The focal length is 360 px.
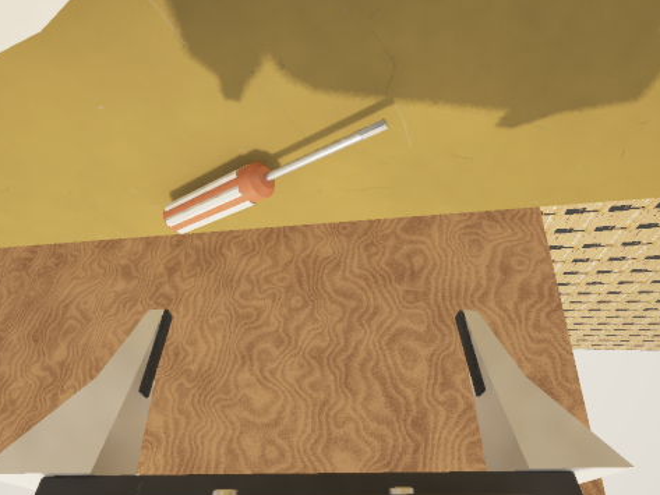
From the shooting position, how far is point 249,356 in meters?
0.442

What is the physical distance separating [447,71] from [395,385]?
337mm

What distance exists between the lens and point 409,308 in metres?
0.421

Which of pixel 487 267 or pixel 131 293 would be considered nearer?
pixel 487 267

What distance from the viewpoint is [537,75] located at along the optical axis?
11.7cm

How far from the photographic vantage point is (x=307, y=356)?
424mm

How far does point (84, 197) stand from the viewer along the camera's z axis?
198 millimetres

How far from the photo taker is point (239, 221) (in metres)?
0.208

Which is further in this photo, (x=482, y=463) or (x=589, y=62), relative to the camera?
(x=482, y=463)

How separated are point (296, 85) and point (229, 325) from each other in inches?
15.58

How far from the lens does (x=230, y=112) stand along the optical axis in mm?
139

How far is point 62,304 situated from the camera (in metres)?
0.560

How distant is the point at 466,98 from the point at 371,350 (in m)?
0.329

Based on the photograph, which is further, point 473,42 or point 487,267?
point 487,267

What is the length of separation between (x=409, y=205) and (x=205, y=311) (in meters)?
0.385

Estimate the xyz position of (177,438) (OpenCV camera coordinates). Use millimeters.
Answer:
(-176, 222, 415)

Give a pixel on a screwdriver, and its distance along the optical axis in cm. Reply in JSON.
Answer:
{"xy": [246, 186], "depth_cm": 15.4}

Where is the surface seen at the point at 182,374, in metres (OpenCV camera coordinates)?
(-0.186, 0.160, 0.453)
